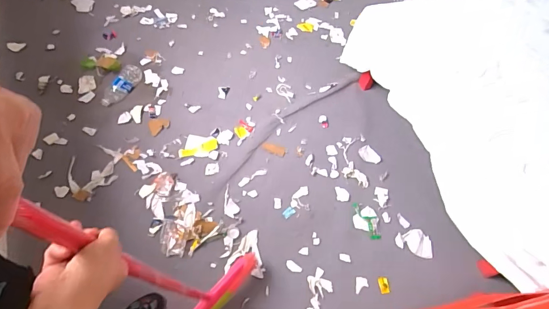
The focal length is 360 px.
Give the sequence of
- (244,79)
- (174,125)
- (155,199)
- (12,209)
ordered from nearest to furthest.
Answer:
(12,209)
(155,199)
(174,125)
(244,79)

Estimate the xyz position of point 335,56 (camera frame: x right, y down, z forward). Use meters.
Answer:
(0.298, -0.479, 1.745)

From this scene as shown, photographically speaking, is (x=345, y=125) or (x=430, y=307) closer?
(x=430, y=307)

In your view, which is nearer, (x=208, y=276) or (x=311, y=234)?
(x=208, y=276)

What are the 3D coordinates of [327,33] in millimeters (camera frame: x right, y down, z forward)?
(275, -625, 1848)

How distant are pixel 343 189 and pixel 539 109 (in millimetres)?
686

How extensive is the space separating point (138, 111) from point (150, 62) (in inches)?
11.19

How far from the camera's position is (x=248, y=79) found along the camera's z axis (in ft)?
5.384

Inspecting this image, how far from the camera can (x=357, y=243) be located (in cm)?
127.9

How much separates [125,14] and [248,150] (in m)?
1.046

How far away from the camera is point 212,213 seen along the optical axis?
4.237 feet

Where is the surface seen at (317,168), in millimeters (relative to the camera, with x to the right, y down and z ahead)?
(170, 58, 1418)

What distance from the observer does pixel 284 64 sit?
1726 mm

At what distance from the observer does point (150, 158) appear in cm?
138.4

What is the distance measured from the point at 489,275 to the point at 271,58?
1254 mm

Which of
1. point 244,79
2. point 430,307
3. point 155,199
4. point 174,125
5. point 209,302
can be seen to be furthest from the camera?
point 244,79

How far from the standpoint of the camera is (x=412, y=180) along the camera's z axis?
4.487 ft

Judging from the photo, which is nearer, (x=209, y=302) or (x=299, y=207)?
(x=209, y=302)

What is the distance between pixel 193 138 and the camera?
1.445 metres

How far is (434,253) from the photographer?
1210 millimetres

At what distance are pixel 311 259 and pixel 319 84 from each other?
2.598ft

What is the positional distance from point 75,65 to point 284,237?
1.217 metres

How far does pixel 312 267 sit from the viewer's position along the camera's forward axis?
1226mm
